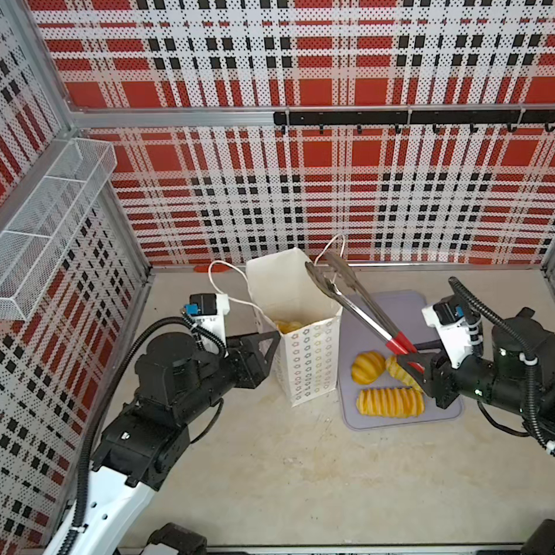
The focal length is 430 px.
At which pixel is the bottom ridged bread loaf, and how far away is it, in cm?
(375, 402), 91.9 cm
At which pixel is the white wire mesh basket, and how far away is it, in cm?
(7, 282), 69.4 cm
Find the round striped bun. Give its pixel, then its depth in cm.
(367, 365), 98.0 cm
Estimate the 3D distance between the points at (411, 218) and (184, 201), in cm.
60.4
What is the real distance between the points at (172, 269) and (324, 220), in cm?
48.5
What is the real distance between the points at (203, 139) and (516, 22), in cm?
67.2
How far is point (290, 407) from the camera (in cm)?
95.3
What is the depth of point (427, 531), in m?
0.803
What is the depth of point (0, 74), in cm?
74.8
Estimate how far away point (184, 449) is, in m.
0.522
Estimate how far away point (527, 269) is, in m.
1.247
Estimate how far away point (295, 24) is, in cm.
79.2
